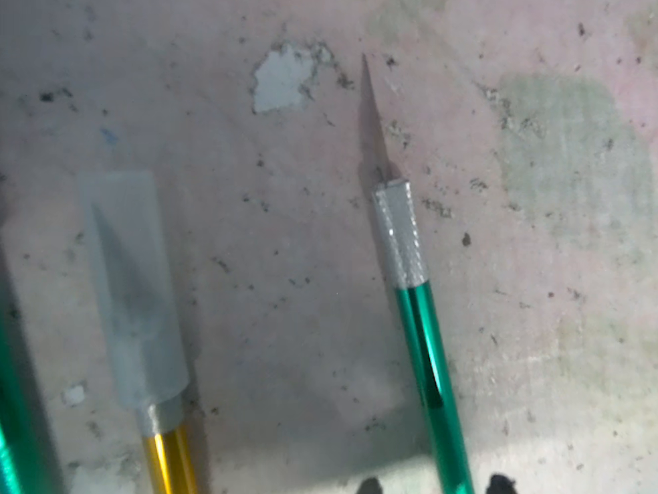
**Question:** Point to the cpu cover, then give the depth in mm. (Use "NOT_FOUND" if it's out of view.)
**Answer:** NOT_FOUND

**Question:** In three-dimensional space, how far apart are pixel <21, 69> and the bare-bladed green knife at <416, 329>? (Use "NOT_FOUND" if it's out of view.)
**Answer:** Roughly 84 mm.

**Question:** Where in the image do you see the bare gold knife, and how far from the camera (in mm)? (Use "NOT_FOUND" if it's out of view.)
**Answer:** NOT_FOUND

